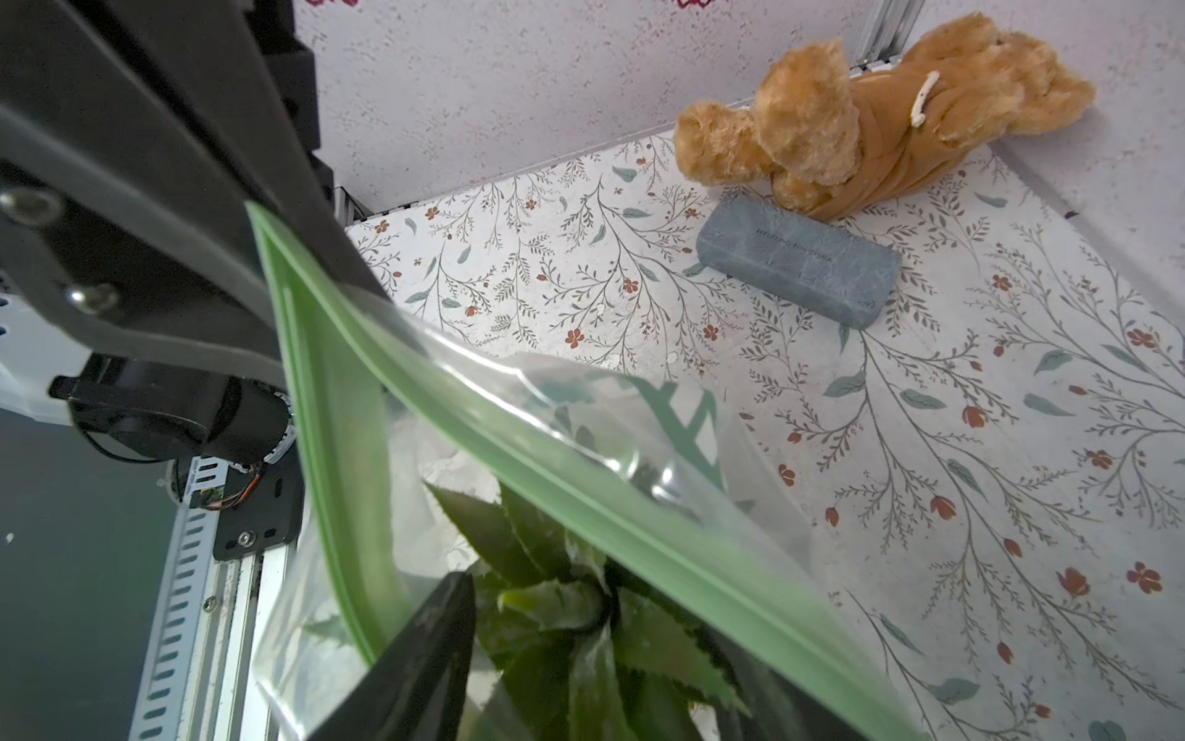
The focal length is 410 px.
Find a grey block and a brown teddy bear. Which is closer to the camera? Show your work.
Grey block: at (792, 255), depth ≈ 36.4 cm
Brown teddy bear: at (849, 142), depth ≈ 30.7 cm
Depths: 30.7 < 36.4
Closer to the camera: brown teddy bear
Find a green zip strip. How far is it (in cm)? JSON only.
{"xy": [763, 611], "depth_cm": 6.9}
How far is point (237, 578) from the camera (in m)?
0.344
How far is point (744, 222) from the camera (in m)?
0.386
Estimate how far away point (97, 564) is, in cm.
36.9
